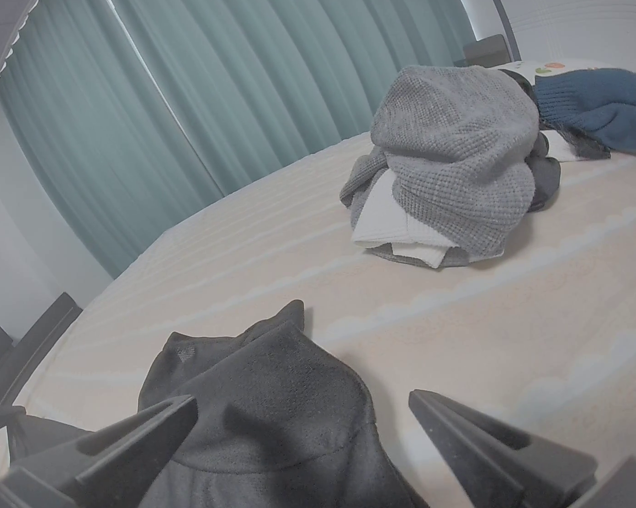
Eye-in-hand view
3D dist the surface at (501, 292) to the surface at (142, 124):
1932 millimeters
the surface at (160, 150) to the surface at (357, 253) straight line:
1713 millimeters
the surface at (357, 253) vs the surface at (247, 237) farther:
the surface at (247, 237)
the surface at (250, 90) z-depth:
1148 millimeters
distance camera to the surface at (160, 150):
1334 millimeters
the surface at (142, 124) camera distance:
1248 millimeters
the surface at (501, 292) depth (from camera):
120 millimeters
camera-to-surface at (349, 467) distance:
67 millimeters
